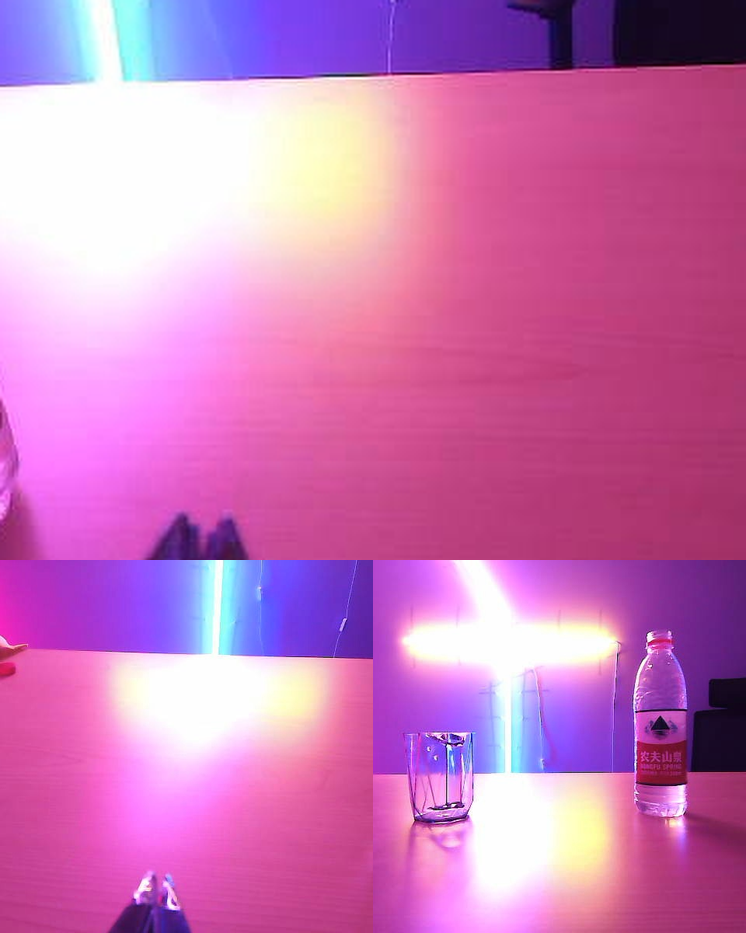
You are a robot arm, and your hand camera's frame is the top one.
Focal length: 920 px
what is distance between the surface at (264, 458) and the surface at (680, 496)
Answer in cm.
~14.6 cm
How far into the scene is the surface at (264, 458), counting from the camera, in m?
~0.349 m
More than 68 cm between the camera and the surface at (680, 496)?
No
